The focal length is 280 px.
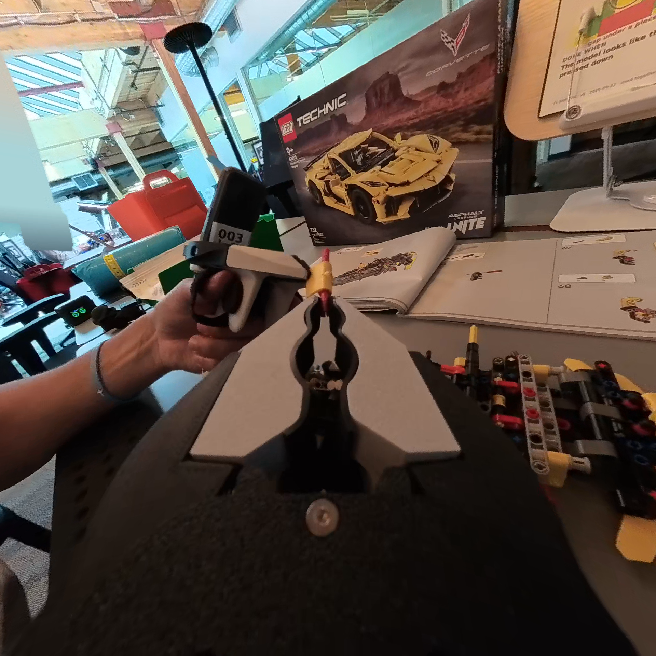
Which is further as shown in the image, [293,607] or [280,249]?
[280,249]

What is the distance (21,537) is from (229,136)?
9.899 ft

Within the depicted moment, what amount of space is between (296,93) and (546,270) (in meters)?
5.68

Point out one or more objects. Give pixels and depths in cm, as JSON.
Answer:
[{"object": "counter", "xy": [408, 330], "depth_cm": 30.1}]

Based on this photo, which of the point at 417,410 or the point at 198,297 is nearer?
the point at 417,410

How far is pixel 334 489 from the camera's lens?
185mm

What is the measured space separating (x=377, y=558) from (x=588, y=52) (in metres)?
0.47

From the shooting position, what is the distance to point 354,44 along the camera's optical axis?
11.827 feet

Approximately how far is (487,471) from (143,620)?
0.215ft

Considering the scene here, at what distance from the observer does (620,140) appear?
2513 mm

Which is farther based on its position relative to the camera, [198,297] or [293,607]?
[198,297]

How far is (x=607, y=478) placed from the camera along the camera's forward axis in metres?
0.13

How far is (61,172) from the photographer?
15.573ft

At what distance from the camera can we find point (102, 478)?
0.766ft

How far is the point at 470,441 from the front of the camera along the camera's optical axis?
6.6 centimetres

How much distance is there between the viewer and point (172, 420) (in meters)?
0.07

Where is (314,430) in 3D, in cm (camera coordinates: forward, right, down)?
(22.4, -1.1, 8.3)

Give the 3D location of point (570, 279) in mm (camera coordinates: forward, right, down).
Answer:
(279, 246, -49)
